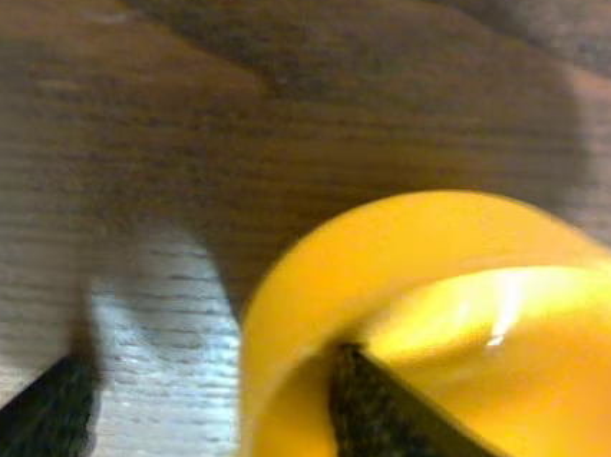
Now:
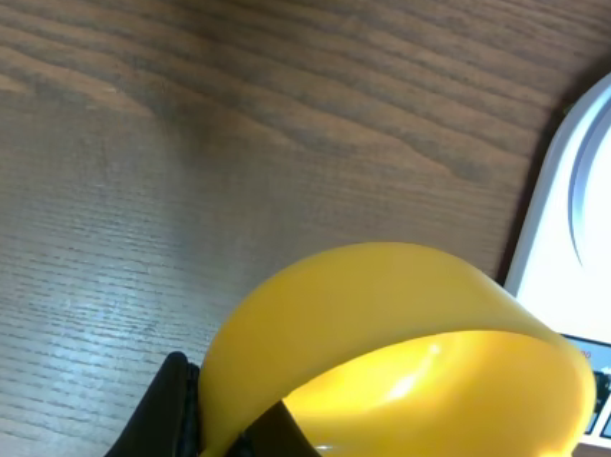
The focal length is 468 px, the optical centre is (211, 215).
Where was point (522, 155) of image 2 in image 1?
out of view
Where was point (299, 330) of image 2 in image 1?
moved
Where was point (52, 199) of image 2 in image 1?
[11, 327]
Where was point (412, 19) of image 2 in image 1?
out of view
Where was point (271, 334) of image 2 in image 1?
moved
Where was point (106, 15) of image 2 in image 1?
out of view
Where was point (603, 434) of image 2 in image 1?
out of view
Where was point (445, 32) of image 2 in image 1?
out of view
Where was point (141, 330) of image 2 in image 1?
out of view
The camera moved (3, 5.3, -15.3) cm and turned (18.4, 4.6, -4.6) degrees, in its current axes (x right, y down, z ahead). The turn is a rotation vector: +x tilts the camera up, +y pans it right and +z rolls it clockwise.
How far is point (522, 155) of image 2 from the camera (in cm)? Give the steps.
Same point in image 1: out of view, so can't triangulate
Depth by eye ≈ 24.7 cm
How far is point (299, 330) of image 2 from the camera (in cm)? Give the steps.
Same point in image 1: it moved, so can't triangulate
Depth by eye ≈ 7.5 cm
